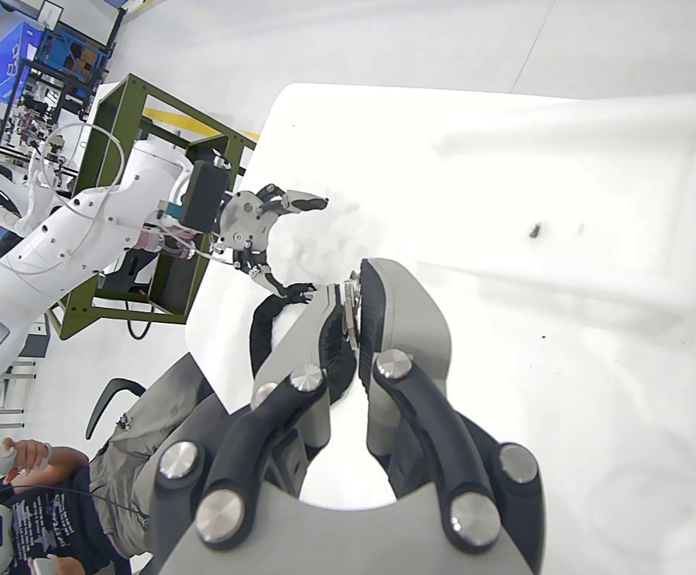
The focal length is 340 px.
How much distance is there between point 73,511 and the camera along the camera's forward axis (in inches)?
31.70

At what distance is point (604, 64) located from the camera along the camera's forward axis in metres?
0.850

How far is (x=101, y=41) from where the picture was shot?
17.927ft

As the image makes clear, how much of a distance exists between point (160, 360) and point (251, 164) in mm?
1925

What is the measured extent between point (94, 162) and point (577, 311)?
1427 mm

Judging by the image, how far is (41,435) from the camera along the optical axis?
3731 mm

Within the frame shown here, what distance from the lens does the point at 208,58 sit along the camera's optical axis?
2.762 metres

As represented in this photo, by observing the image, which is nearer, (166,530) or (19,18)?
(166,530)

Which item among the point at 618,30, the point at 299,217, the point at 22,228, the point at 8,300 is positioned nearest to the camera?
the point at 8,300

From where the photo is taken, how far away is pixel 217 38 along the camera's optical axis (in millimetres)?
2733

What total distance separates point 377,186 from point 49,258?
0.408 m

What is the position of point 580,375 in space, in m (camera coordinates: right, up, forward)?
(0.200, -0.077, 0.279)

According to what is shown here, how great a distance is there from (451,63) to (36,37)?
6.873 meters

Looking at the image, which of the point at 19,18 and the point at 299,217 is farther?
the point at 19,18

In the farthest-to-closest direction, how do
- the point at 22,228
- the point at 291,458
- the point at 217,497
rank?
1. the point at 22,228
2. the point at 291,458
3. the point at 217,497

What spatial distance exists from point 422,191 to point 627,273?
0.798 feet

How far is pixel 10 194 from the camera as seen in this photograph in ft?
6.146

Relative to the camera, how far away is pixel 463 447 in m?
0.067

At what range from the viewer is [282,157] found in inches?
25.18

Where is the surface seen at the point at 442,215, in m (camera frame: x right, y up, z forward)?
(0.104, 0.082, 0.381)

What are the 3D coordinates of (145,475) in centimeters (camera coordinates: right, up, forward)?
(-50.4, -46.4, 82.1)

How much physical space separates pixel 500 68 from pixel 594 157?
1.020 m

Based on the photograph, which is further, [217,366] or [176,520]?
[217,366]
